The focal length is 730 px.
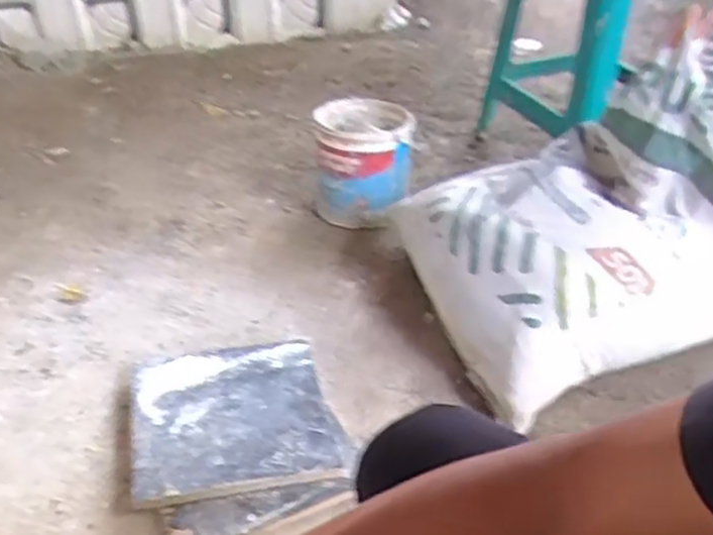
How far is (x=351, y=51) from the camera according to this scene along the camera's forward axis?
2130 millimetres

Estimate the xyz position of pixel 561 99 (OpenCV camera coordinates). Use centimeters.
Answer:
(52.6, -43.2, 188.5)

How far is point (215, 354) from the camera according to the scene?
1015 mm

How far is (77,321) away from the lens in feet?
3.60

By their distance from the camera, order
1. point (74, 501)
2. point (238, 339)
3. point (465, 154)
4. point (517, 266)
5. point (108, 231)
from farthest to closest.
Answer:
point (465, 154)
point (108, 231)
point (238, 339)
point (517, 266)
point (74, 501)

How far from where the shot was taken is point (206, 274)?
122.2 centimetres

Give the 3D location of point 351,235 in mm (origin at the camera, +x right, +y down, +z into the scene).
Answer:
(-9, -57, 1317)

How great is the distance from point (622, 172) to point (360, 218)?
47.2cm

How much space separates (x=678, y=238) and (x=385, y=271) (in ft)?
1.49

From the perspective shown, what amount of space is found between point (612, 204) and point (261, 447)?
0.58 meters

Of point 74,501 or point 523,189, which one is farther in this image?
point 523,189

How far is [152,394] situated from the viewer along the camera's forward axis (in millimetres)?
943

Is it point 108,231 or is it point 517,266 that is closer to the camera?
point 517,266

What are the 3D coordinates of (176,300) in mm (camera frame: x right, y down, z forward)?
(-286, 52, 1154)

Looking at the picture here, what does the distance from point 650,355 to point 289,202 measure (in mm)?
708

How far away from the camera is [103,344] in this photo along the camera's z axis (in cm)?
106.0

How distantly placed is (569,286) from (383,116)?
1.873 feet

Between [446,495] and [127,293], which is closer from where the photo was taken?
[446,495]

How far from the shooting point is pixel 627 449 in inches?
13.44

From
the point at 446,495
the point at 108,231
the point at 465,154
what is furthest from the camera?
the point at 465,154

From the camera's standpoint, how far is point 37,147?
1.52 m

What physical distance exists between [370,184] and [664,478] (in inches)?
41.28

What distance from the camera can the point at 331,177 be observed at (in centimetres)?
128.7
